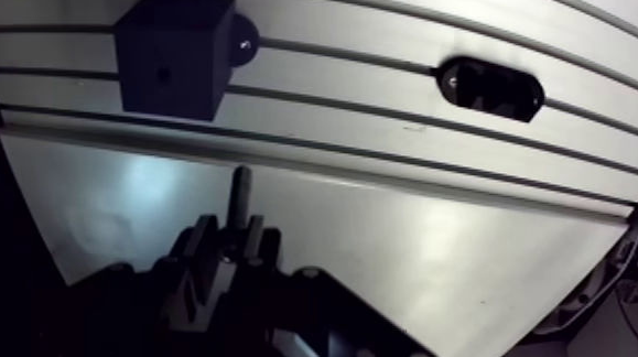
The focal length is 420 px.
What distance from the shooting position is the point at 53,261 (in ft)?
1.838

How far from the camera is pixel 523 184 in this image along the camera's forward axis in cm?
42.7

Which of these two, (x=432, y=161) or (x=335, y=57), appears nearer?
(x=335, y=57)

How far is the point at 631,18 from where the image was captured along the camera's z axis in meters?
0.283

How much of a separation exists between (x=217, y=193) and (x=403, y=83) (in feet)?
0.727

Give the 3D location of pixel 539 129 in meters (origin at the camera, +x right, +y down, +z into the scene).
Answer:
(0.217, -0.049, 0.375)

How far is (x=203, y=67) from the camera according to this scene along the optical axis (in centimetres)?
27.5

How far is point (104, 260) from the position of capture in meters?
0.542

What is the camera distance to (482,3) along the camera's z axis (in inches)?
11.72

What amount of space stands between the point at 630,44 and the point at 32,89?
1.959 ft

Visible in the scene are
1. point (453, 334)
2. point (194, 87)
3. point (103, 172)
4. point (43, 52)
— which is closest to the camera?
point (194, 87)

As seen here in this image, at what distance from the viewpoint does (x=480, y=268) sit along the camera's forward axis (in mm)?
507

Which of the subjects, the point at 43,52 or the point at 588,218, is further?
the point at 588,218

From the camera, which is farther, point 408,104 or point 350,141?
point 350,141

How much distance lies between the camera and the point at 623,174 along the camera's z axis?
40.5cm

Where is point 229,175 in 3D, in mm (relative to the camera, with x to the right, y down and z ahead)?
(-90, -3, 420)

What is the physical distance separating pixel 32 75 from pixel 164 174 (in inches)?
7.21

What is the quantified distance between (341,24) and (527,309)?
0.509 metres

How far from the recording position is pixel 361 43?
331mm

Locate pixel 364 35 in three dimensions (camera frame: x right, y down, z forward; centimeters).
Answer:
(3.7, -11.5, 32.6)

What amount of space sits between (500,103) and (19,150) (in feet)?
1.664

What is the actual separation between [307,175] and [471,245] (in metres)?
0.217

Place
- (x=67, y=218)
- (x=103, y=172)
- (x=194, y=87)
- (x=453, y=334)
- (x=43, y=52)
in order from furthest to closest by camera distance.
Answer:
(x=453, y=334)
(x=67, y=218)
(x=103, y=172)
(x=43, y=52)
(x=194, y=87)
